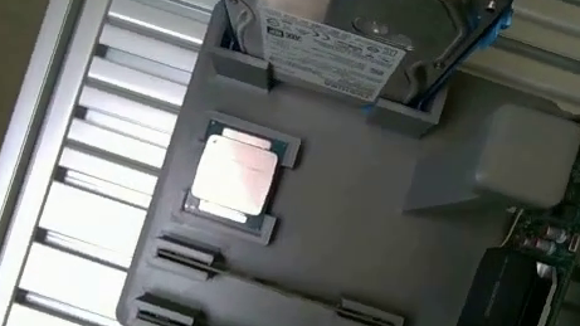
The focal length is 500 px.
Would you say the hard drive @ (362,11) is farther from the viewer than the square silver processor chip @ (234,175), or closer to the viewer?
Closer.
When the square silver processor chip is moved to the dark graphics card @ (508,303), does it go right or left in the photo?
Right.
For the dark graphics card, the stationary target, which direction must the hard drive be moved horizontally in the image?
Right.
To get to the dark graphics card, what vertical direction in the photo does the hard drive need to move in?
Down.
